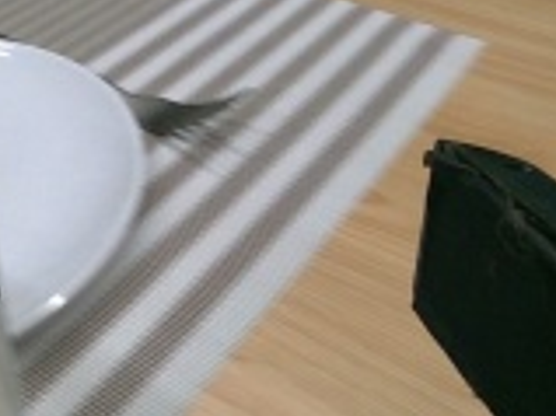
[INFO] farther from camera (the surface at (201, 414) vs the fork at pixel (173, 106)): the fork at pixel (173, 106)
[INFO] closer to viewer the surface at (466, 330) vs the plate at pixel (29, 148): the surface at (466, 330)
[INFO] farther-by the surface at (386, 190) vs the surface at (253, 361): 0.067 metres
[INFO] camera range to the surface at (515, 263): 0.090 metres
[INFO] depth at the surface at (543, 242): 0.086 metres
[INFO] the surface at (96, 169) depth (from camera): 0.285 metres
